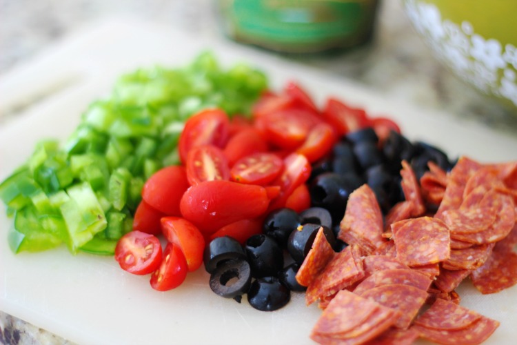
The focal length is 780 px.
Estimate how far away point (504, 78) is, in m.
0.357
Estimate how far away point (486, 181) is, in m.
0.321
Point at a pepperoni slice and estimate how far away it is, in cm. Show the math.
Position in the image: (394, 279)
Edges: (356, 286), (429, 277)
Apparent size = √((429 − 356)² + (286 − 277)²) = 74 px
Actual size ≈ 2.7 cm
Distance = focal length × actual size ÷ apparent size = 780 × 2.7 ÷ 74 = 28.5 cm
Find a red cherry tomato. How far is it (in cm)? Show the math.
Position in the image: (222, 203)
Edges: (180, 208), (268, 198)
Apparent size = √((268 − 180)² + (208 − 198)²) = 89 px
Actual size ≈ 3.5 cm
Distance = focal length × actual size ÷ apparent size = 780 × 3.5 ÷ 89 = 30.7 cm
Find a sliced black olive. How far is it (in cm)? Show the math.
Position in the image: (333, 192)
Edges: (314, 205), (358, 176)
Apparent size = √((358 − 314)² + (205 − 176)²) = 53 px
Actual size ≈ 2.2 cm
Distance = focal length × actual size ÷ apparent size = 780 × 2.2 ÷ 53 = 32.4 cm
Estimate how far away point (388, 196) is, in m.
0.333
